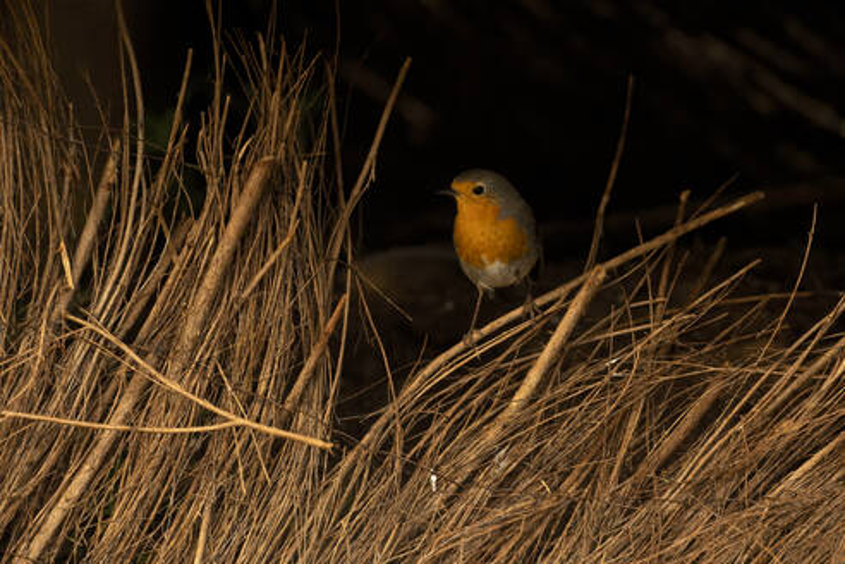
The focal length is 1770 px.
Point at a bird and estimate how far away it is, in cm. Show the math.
Position in the image: (492, 232)
Endpoints: (471, 334), (481, 169)
Apparent size = √((481 − 471)² + (334 − 169)²) = 165 px
Real size ≈ 12.0 cm
Distance from the camera = focal length × real size / apparent size = 1770 × 12.0 / 165 = 128.7 cm
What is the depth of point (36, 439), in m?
1.133
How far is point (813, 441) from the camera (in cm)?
113.5
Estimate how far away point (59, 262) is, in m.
1.148
